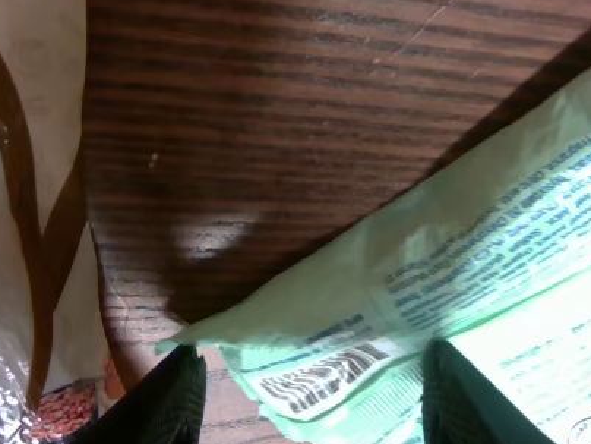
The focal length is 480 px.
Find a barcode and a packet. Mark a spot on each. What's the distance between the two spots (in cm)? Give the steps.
Barcode: pixel (303, 386), depth: about 10.0 cm
Packet: pixel (492, 264), depth: about 8.7 cm
Offset across the image: about 4.4 cm
Depth offset = 10.0 - 8.7 = 1.3 cm
Distance = sqrt(offset across the image^2 + depth offset^2) = sqrt(4.4^2 + 1.3^2) = 4.6 cm
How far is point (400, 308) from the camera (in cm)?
9.1
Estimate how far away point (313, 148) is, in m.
0.09
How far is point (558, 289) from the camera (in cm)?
9.3
